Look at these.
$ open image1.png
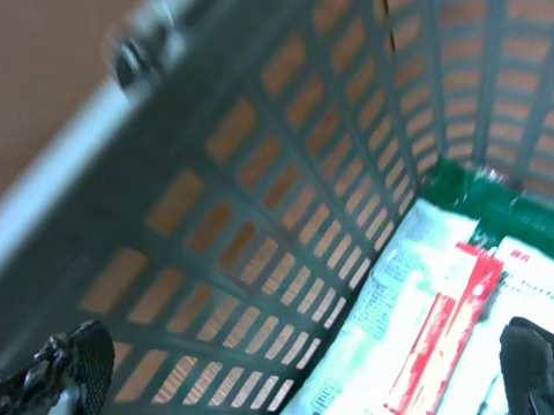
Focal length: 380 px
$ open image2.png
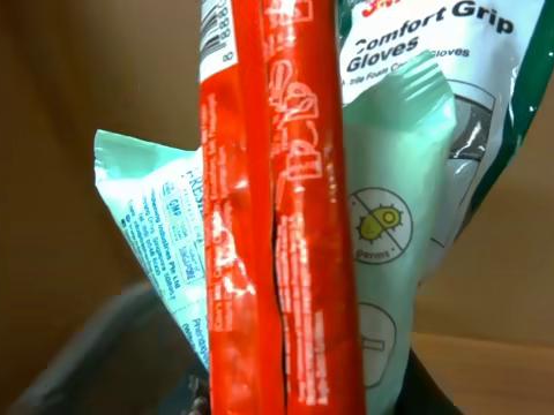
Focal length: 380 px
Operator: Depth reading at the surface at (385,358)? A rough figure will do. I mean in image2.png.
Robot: 0.06 m
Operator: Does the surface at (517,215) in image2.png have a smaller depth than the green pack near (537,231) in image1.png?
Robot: no
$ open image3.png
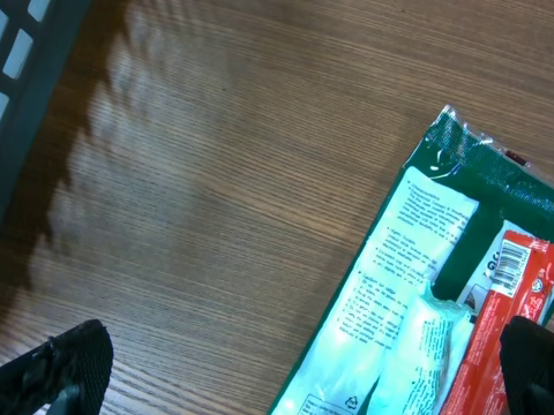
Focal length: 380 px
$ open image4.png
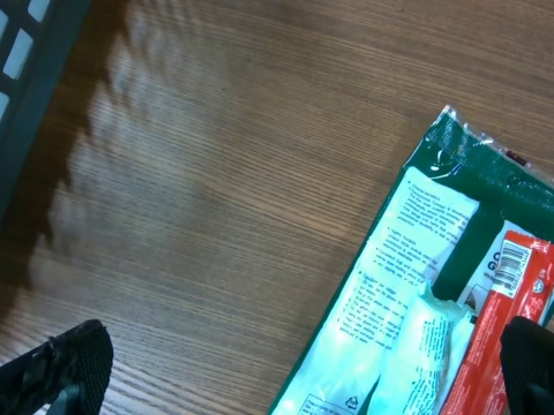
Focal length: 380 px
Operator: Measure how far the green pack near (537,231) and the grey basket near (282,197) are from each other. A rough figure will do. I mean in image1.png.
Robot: 0.20 m
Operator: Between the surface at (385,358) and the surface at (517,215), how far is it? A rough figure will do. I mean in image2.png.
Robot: 0.50 m
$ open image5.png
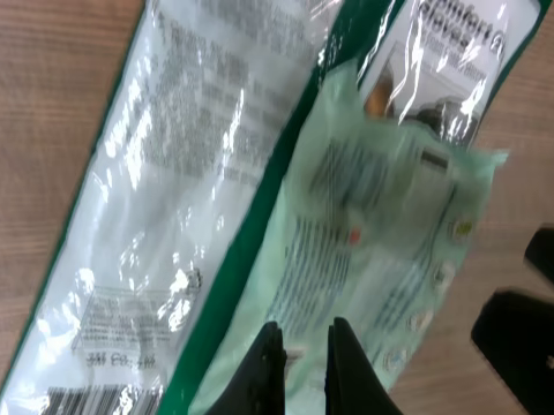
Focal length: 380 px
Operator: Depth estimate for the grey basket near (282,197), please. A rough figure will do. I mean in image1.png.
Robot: 0.19 m
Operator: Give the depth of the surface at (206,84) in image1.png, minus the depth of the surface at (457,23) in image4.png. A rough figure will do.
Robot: -0.13 m
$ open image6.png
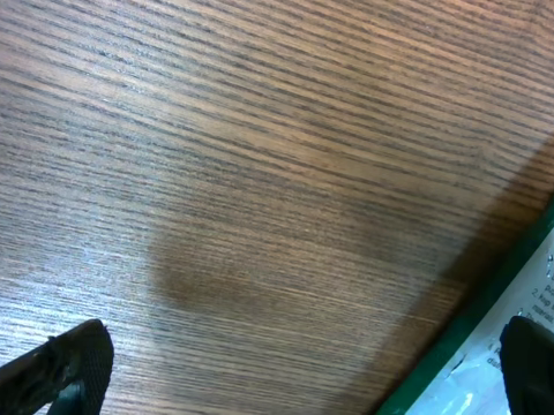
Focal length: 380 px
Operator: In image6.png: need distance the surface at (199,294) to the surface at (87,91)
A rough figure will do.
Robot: 0.07 m
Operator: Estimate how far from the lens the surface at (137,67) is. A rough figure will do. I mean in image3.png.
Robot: 0.27 m
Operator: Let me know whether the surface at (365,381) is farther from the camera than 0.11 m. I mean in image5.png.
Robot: no
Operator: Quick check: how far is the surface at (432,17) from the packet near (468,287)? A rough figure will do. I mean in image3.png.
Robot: 0.19 m
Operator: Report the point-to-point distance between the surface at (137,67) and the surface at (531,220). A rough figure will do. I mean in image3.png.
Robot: 0.29 m
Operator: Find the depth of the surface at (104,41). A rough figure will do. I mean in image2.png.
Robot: 0.53 m
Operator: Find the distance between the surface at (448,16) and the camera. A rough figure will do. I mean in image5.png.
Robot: 0.14 m
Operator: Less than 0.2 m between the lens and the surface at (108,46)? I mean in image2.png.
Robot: no
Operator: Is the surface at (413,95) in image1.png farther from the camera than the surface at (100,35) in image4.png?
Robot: no
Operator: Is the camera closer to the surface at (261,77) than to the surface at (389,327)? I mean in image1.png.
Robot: yes
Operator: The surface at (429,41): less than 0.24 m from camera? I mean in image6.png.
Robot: yes
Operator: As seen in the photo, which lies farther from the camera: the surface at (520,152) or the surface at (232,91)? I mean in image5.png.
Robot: the surface at (520,152)
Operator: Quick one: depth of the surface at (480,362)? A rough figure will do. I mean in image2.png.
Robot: 0.57 m
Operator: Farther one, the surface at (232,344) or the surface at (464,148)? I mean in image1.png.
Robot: the surface at (464,148)
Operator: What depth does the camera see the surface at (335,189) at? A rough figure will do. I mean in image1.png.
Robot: 0.22 m
